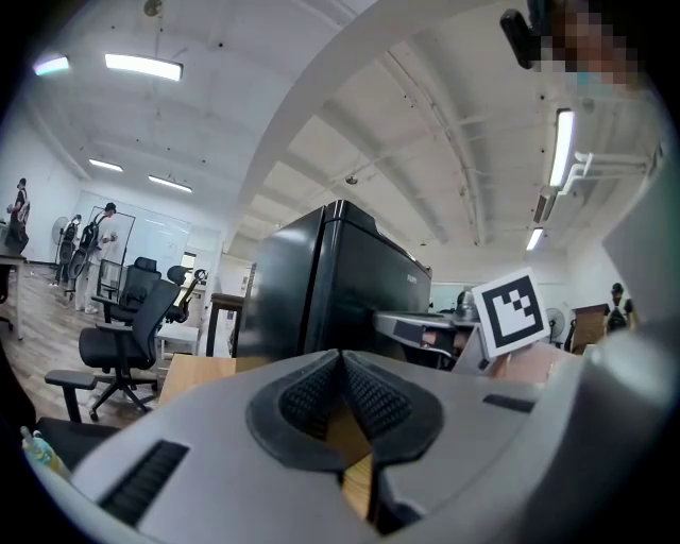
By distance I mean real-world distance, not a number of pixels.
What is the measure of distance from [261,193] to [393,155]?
11.916 ft

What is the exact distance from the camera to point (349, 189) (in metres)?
3.952

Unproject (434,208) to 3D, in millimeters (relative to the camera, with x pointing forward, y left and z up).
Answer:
(3852, -2562, 1735)

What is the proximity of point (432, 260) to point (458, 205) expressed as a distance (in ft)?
9.030

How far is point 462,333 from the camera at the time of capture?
13.4 centimetres

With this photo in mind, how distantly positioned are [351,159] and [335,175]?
69.7cm

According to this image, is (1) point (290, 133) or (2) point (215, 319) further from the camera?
(1) point (290, 133)

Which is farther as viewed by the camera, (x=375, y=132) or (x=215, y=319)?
(x=375, y=132)

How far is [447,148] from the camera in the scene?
5.816 ft

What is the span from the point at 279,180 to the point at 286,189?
42.6 centimetres

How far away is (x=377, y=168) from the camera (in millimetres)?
2730

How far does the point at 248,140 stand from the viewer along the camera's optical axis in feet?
7.859

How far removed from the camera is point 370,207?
182.44 inches

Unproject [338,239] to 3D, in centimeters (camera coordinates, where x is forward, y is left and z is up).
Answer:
(19.3, 0.2, 4.0)

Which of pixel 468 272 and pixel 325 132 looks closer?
pixel 325 132

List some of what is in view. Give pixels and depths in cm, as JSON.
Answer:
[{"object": "fridge", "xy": [319, 287], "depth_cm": 19.0}]

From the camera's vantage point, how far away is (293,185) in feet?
13.091

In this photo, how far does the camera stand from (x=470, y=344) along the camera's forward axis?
0.361 ft
